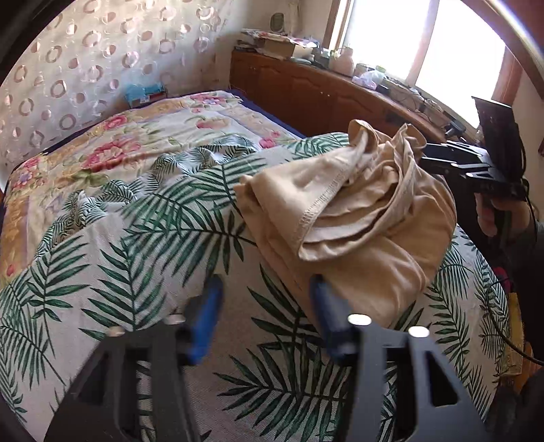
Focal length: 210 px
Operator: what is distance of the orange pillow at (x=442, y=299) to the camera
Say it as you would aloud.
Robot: Can't see any orange pillow
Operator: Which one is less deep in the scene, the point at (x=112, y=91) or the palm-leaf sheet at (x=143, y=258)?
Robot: The palm-leaf sheet at (x=143, y=258)
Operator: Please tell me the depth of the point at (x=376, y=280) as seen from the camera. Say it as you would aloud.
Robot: Twelve centimetres
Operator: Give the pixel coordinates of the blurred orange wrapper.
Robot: Blurred orange wrapper not found
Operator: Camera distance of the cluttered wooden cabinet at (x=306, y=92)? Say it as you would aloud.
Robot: One hundred twenty centimetres
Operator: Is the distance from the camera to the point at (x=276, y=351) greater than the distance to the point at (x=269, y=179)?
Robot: No
